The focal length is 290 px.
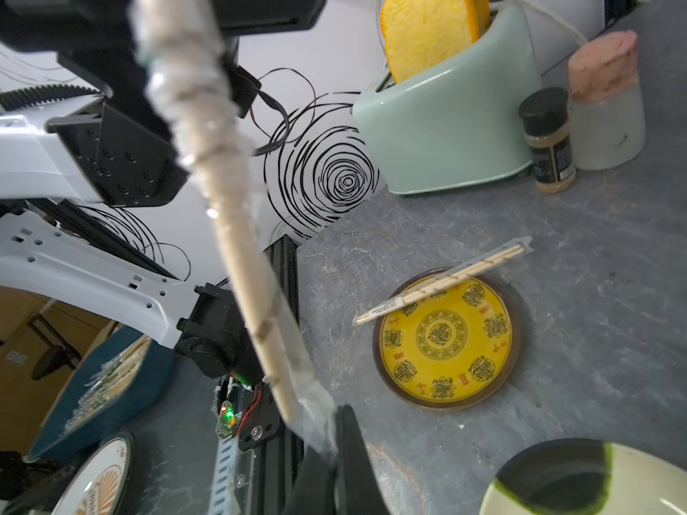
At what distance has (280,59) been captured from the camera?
0.49 metres

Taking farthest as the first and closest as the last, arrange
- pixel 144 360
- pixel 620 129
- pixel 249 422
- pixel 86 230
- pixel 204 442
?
pixel 86 230
pixel 144 360
pixel 204 442
pixel 249 422
pixel 620 129

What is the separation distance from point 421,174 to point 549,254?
19.3 cm

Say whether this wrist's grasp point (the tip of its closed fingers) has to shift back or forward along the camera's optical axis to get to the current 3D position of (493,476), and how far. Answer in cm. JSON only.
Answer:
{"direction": "forward", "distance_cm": 13.1}

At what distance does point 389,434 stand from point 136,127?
1.019 ft

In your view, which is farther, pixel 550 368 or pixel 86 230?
pixel 86 230

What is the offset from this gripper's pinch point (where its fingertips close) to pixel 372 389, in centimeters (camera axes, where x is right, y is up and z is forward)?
(3.5, -8.8, 22.9)

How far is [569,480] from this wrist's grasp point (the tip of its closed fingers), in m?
0.20

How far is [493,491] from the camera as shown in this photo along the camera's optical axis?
20.8 centimetres

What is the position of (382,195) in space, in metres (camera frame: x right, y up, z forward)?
(0.073, 0.109, 0.549)

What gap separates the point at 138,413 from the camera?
55.3 centimetres

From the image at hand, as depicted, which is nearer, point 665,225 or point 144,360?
point 665,225

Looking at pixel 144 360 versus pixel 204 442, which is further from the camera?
pixel 144 360

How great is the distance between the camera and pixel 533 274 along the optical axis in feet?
1.00

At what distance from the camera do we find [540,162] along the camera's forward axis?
0.32 m

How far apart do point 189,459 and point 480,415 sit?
40.3 centimetres

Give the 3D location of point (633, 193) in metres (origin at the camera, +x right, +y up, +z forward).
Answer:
(0.290, 0.060, 0.296)

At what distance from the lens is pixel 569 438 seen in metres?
0.20

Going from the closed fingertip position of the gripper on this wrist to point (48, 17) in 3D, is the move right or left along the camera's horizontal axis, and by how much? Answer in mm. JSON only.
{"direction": "left", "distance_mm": 82}

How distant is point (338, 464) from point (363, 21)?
1.902ft

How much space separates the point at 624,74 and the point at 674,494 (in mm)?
307

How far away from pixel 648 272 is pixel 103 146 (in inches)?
16.36

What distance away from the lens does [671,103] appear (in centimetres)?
33.2

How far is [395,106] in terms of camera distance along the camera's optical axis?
0.37 metres

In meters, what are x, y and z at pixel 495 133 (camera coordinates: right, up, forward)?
(0.176, 0.135, 0.341)

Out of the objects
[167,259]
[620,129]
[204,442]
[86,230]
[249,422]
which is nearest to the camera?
[620,129]

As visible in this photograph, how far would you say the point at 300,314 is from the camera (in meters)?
0.47
